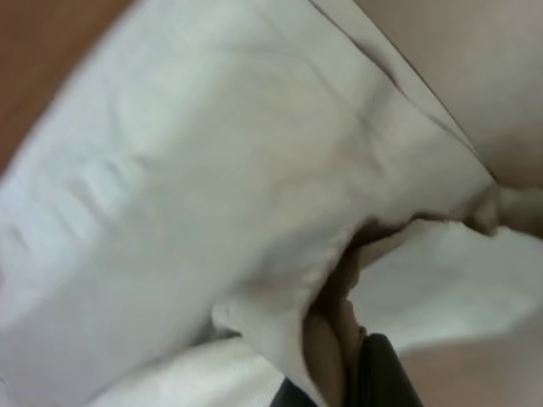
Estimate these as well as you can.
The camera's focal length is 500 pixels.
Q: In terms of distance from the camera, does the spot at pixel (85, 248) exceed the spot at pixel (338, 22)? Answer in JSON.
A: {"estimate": true}
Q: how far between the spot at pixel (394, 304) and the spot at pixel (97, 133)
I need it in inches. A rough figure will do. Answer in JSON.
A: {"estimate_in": 10}
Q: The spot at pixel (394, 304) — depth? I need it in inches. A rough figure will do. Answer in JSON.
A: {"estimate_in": 12}
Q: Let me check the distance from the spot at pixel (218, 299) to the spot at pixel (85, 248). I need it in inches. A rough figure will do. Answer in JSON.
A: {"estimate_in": 5}
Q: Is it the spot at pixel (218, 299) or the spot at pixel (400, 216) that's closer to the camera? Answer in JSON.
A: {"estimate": "spot at pixel (400, 216)"}
